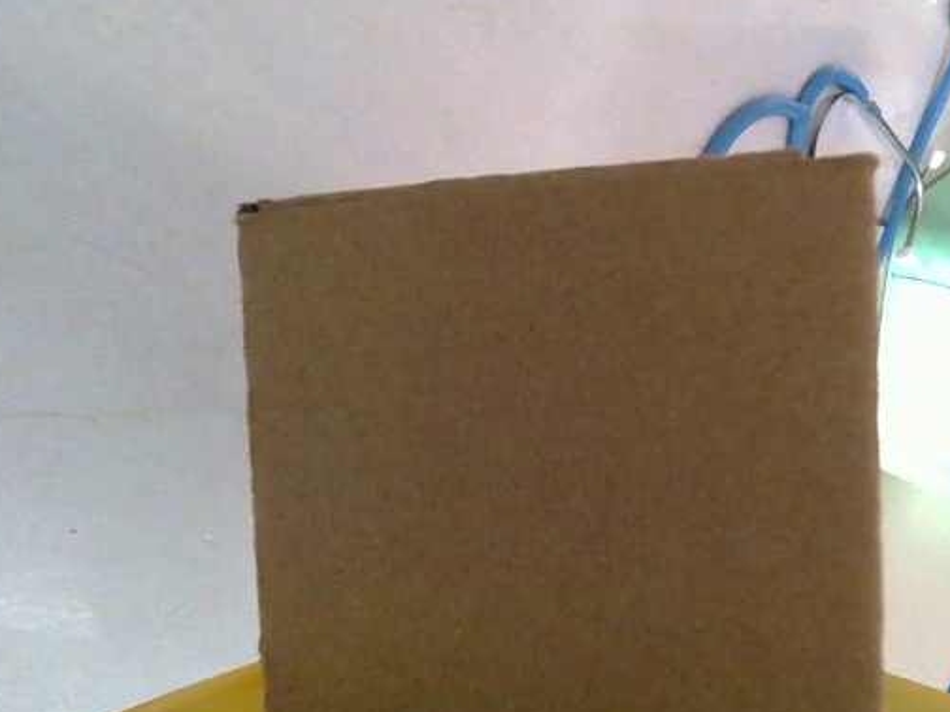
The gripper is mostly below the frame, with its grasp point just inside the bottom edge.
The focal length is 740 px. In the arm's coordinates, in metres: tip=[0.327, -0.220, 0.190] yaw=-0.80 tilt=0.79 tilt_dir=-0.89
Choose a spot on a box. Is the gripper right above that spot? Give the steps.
Box: pixel (564, 522)
Spot straight below the gripper: (111, 326)
Error right in the picture ≈ -0.013 m (measured parallel to the ground, though from here the point appears right of the landing spot)
Error up in the picture ≈ 0.041 m (measured parallel to the ground, though from here the point appears below the landing spot)
Picture right, in the arm's axes = (cos(yaw), sin(yaw)) = (cos(-0.80), sin(-0.80)) = (0.697, -0.717)
Picture up, in the arm's axes = (-sin(yaw), cos(yaw)) = (0.717, 0.697)
Move = error right · picture right + error up · picture up = -0.013 · (0.697, -0.717) + 0.041 · (0.717, 0.697) = (0.020, 0.038) m
Goal = tip + move = (0.327, -0.220) + (0.020, 0.038) = (0.347, -0.182) m
Length of the move = √(0.020² + 0.038²) = 0.043 m
Lined up (within 0.02 m)? 0.043 ≥ 0.02, so no
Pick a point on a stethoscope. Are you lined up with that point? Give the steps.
Stethoscope: pixel (828, 113)
Spot straight below the gripper: (111, 326)
Error right in the picture ≈ 0.368 m
Error up in the picture ≈ 0.014 m
Picture right, in the arm's axes = (cos(yaw), sin(yaw)) = (cos(-0.80), sin(-0.80)) = (0.697, -0.717)
Picture up, in the arm's axes = (-sin(yaw), cos(yaw)) = (0.717, 0.697)
Move = error right · picture right + error up · picture up = 0.368 · (0.697, -0.717) + 0.014 · (0.717, 0.697) = (0.267, -0.254) m
Goal = tip + move = (0.327, -0.220) + (0.267, -0.254) = (0.594, -0.474) m
Length of the move = √(0.267² + (-0.254)²) = 0.369 m
Lined up (within 0.02 m)? 0.369 ≥ 0.02, so no
